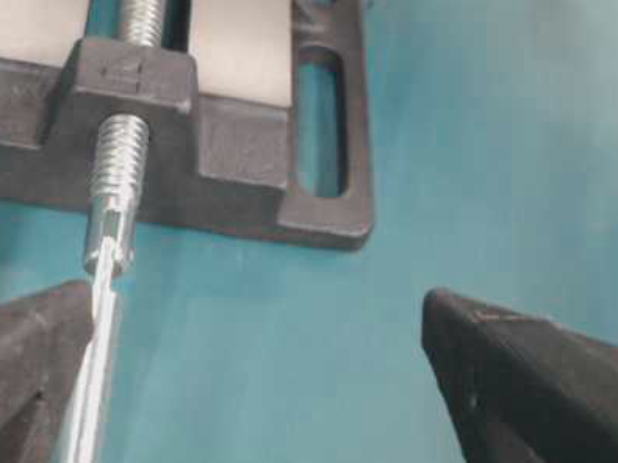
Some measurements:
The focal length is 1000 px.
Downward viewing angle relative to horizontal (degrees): 50
